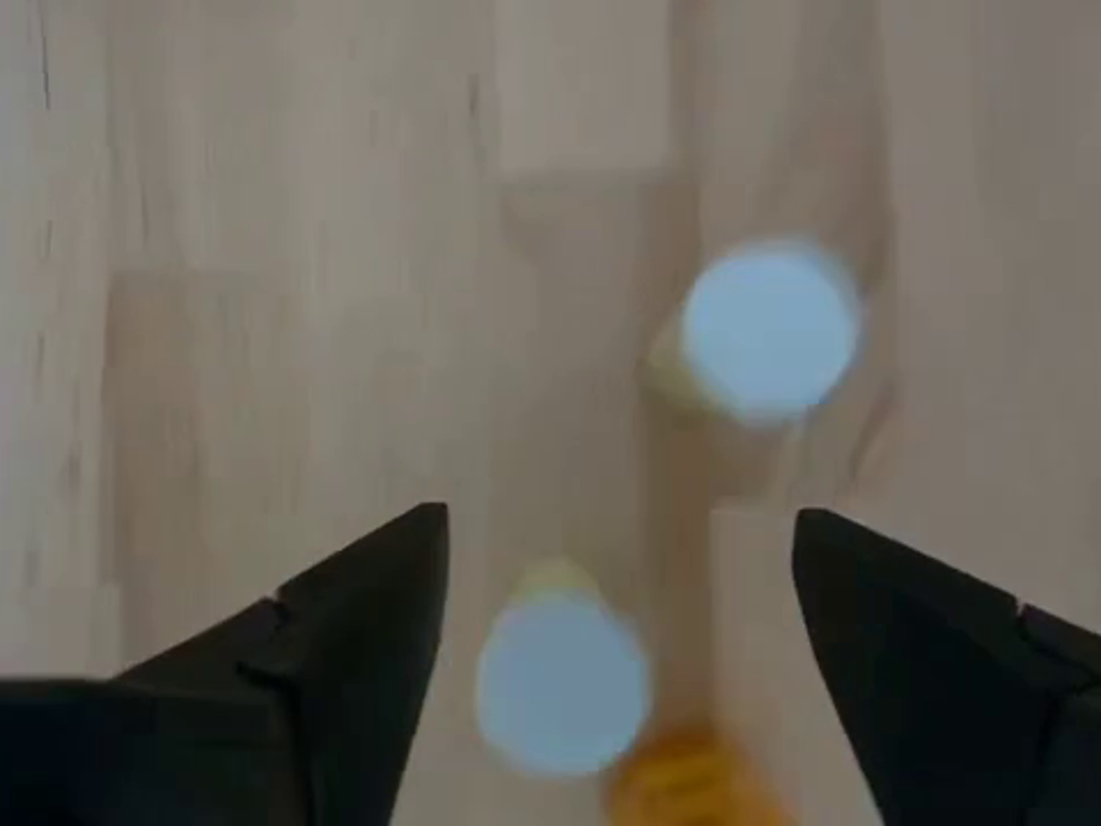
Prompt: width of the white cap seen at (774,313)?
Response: approximately 1.1 in

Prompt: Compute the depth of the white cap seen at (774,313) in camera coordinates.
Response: approximately 4.5 in

